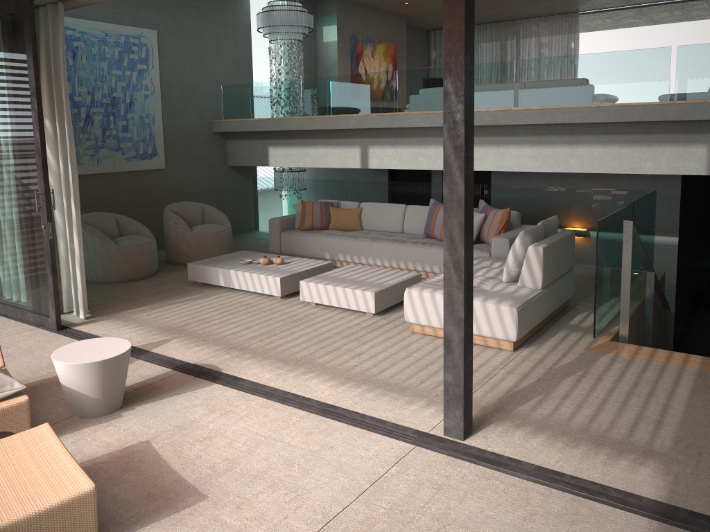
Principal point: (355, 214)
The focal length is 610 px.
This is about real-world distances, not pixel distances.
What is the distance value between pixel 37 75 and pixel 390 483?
441cm

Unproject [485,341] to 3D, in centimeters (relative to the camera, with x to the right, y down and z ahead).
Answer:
(104, 101, 486)

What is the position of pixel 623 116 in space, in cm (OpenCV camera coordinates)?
(286, -104, 651)

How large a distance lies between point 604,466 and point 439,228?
433 centimetres

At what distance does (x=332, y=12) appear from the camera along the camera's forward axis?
11.9 metres

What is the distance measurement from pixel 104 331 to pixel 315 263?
2379mm

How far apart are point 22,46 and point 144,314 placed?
265 centimetres

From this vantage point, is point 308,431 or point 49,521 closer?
point 49,521

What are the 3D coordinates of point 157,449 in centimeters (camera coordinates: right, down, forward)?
(-111, 132, 343)

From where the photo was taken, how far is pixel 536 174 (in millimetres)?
9107

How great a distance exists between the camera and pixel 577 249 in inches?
305

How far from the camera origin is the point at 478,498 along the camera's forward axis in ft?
9.56

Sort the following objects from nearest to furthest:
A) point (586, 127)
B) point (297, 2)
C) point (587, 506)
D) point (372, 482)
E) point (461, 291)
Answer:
point (587, 506) < point (372, 482) < point (461, 291) < point (586, 127) < point (297, 2)

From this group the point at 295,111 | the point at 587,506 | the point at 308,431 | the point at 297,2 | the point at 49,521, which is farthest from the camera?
the point at 297,2

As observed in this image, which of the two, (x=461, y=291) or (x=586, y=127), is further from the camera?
(x=586, y=127)

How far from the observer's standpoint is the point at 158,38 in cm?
916

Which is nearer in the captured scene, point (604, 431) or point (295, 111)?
point (604, 431)

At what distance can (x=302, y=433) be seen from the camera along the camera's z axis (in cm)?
358

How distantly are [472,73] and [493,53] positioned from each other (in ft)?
40.7

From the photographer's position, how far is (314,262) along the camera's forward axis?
7.01 m

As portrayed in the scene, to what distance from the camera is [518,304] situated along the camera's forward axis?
4.74 metres

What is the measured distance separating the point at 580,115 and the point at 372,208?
9.58ft

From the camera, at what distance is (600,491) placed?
2911 millimetres
